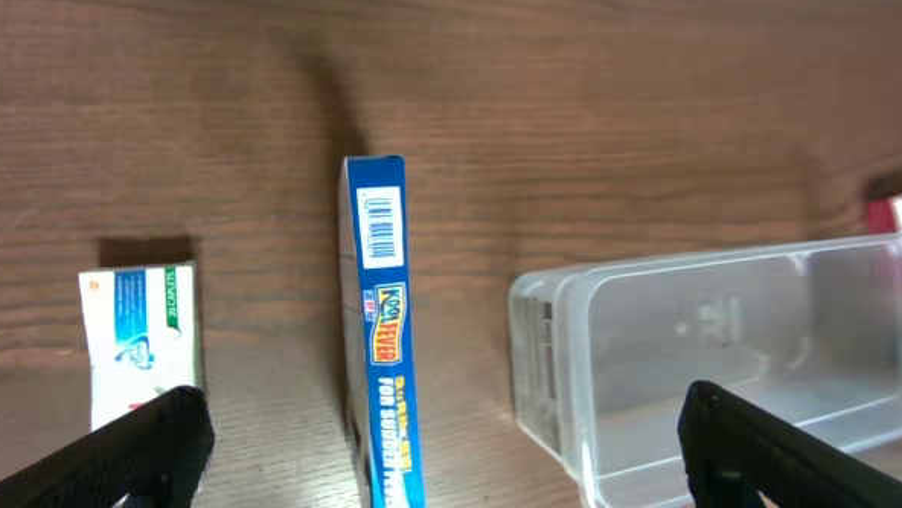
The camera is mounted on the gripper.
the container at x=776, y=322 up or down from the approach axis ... down
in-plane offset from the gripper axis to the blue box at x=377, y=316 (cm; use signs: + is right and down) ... (-2, 5)
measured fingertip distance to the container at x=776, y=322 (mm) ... 442
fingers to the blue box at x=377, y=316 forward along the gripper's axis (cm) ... 10
